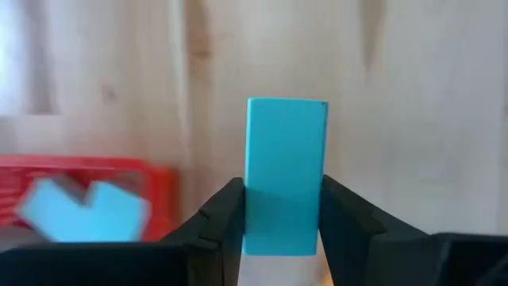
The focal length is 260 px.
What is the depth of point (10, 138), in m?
0.169
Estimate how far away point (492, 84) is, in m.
0.139
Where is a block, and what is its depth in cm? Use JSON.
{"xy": [286, 121], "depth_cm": 8.7}
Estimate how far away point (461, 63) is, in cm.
13.9
